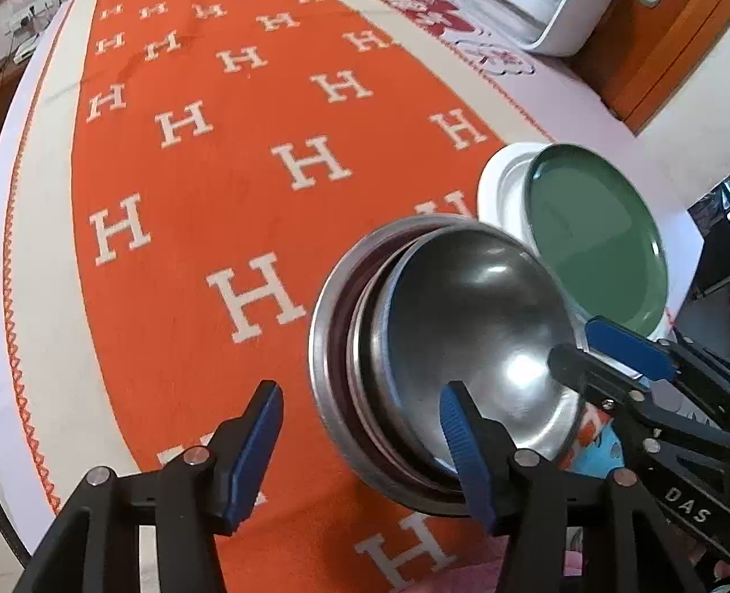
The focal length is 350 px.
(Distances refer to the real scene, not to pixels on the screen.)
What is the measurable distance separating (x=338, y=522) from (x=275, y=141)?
0.26 meters

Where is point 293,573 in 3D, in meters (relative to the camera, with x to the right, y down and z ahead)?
(-0.038, 0.149, 0.142)

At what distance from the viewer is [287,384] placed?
183 millimetres

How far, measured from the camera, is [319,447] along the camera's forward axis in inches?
6.82

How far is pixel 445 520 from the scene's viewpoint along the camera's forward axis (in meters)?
0.17

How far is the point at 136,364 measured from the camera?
0.550 feet

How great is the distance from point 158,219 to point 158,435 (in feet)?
0.46

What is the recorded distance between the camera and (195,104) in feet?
0.81

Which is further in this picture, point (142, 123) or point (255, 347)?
point (142, 123)

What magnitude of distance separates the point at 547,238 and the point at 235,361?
222 millimetres

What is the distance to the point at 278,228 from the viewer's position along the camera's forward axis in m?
0.22

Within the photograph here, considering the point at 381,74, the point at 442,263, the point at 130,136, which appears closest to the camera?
the point at 442,263

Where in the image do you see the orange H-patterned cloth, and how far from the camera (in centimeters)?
[223,154], 23.2 centimeters

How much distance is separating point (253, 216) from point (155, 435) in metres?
0.15

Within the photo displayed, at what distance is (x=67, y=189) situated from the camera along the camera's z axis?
19.6cm

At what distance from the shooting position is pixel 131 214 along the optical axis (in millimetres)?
199

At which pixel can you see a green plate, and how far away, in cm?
(595, 235), 24.3 cm

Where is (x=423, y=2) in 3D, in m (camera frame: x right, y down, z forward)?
(0.103, -0.506, 0.440)

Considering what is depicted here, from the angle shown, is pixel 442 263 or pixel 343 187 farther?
pixel 343 187

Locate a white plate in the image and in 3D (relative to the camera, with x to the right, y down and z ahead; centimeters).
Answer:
[502,187], at (10.8, -8.5, 25.0)
